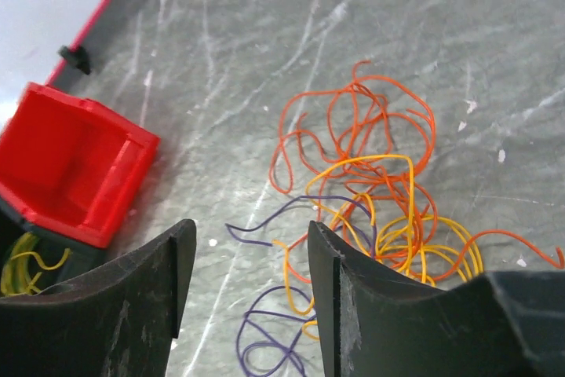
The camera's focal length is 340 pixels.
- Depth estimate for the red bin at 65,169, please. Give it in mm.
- 434 millimeters
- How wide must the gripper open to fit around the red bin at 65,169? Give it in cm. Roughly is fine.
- 12 centimeters
